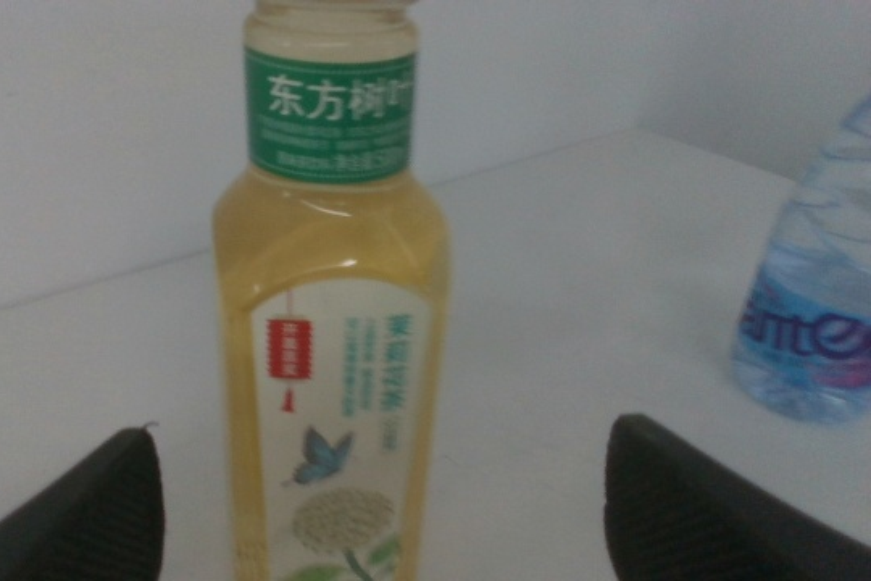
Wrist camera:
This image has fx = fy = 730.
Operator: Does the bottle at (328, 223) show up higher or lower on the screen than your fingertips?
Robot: higher
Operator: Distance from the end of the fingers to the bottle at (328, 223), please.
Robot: 6.2 cm
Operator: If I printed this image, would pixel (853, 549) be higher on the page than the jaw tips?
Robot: no
